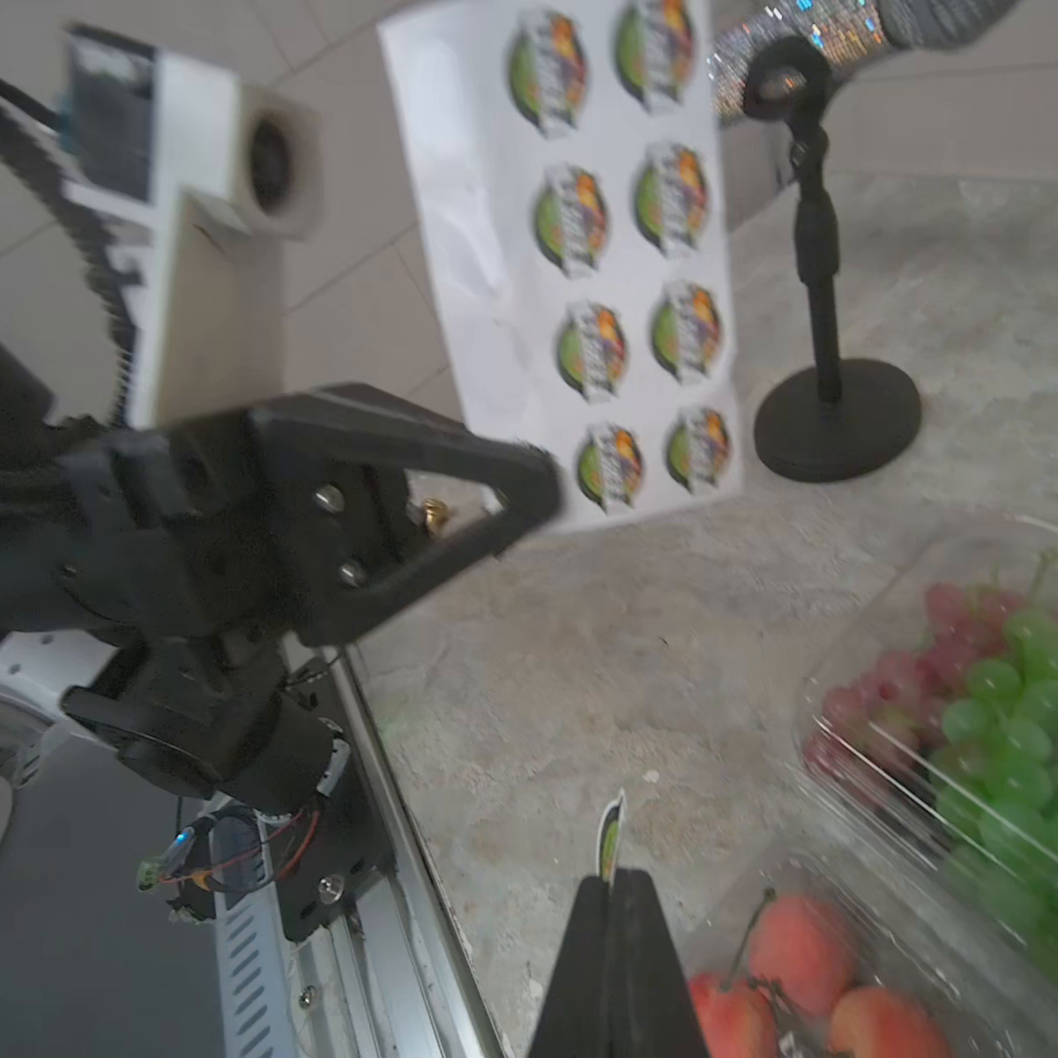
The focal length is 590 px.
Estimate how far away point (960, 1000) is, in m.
0.230
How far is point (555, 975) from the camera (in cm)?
7.2
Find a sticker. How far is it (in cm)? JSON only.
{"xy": [548, 60], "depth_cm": 14.4}
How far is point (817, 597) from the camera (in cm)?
36.4
